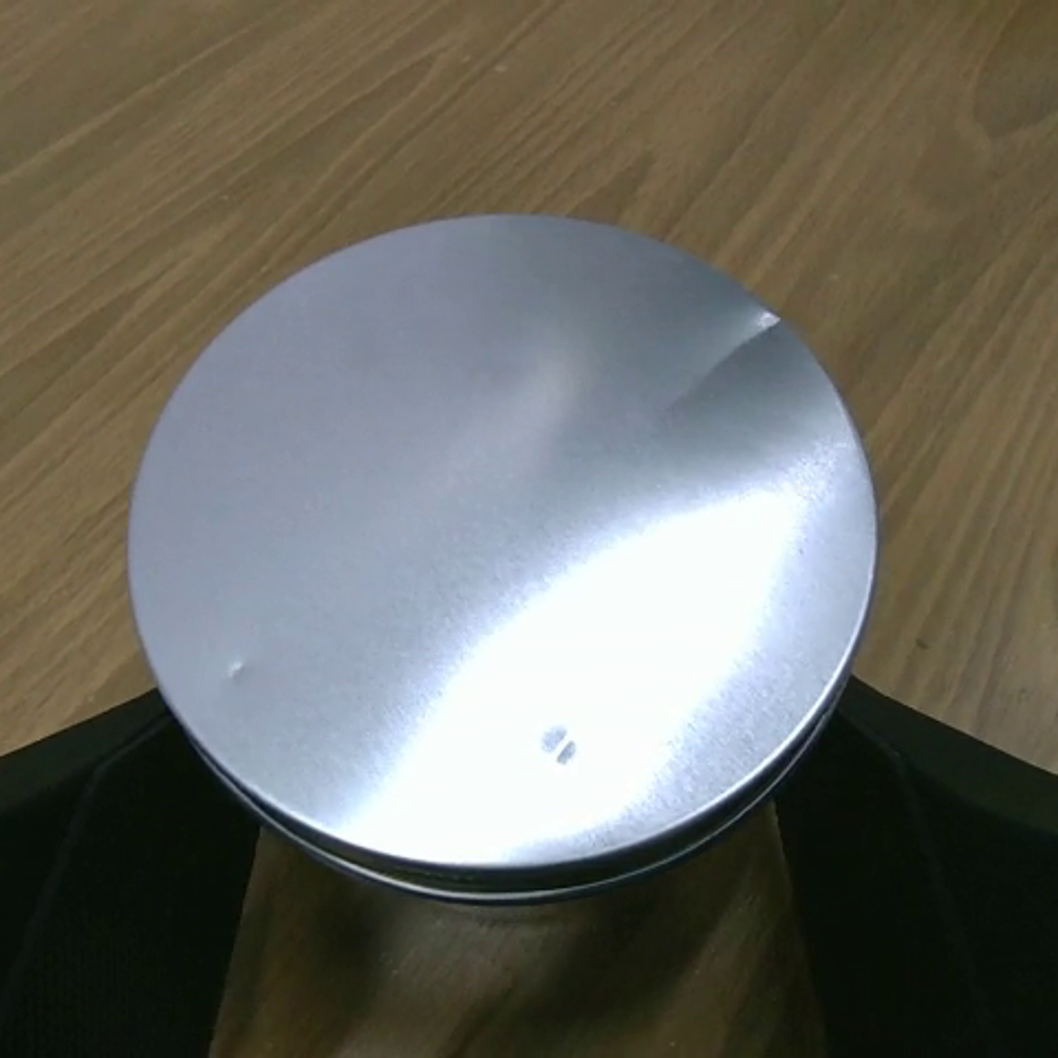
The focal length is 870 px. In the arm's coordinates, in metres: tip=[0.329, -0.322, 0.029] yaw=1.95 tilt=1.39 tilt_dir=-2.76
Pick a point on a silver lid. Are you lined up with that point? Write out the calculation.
Silver lid: pixel (503, 541)
Going straight down, the gripper lands at: (519, 648)
Offset right in the picture ≈ 0.003 m
Offset up in the picture ≈ -0.012 m (measured in the arm's xy plane; from this camera angle, the point appears above the landing spot)
Picture right, in the arm's axes = (cos(yaw), sin(yaw)) = (cos(1.95), sin(1.95)) = (-0.370, 0.929)
Picture up, in the arm's axes = (-sin(yaw), cos(yaw)) = (-0.929, -0.370)
Move = offset right × picture right + offset up × picture up = 0.003 × (-0.370, 0.929) + (-0.012) × (-0.929, -0.370) = (0.010, 0.007) m
New position = tip + move = (0.329, -0.322) + (0.010, 0.007) = (0.339, -0.315) m
Length of the move = √(0.010² + 0.007²) = 0.012 m
Lined up (within 0.02 m)? 0.012 < 0.02, so yes
